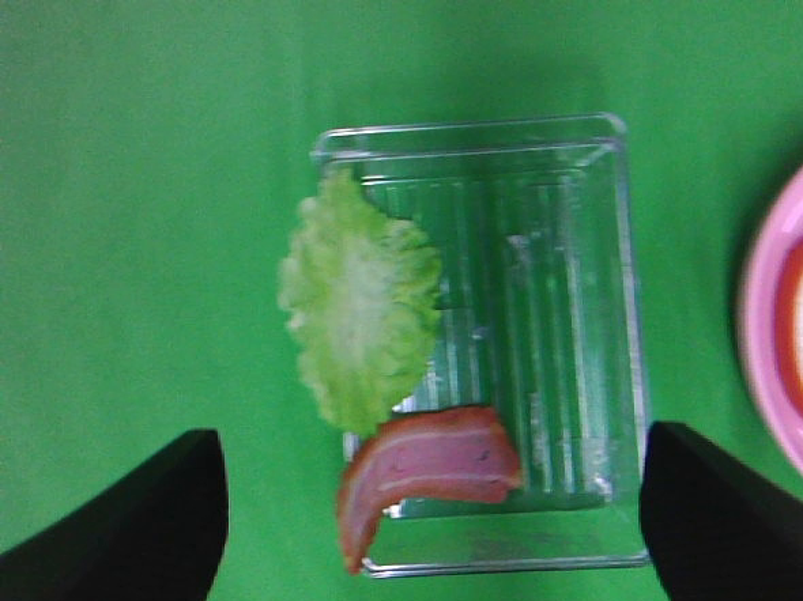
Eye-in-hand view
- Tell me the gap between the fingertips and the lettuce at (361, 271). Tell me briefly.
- Looks like 19.7 cm.
